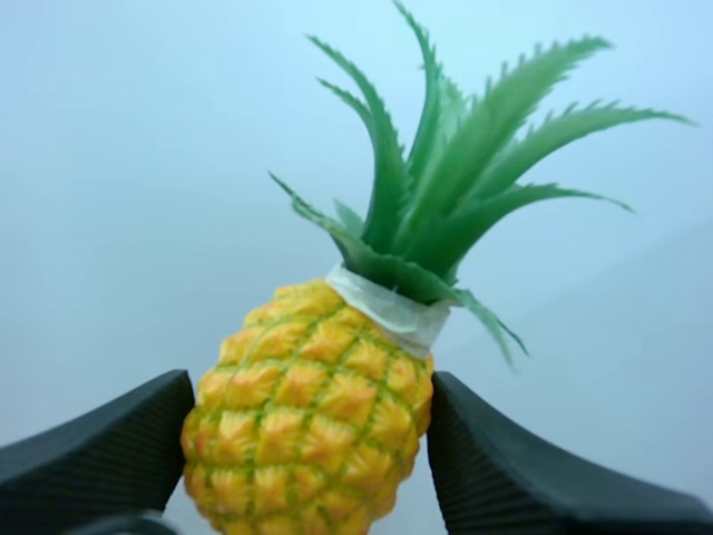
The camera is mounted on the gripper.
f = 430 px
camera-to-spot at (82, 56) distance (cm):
27.2
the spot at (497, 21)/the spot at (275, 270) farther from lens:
spot at (275, 270)
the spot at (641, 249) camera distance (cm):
27.8
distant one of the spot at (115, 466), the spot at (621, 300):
spot at (621, 300)
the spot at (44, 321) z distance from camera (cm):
32.8
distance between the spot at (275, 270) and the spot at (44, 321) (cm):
19.1
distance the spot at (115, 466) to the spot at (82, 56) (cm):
28.8
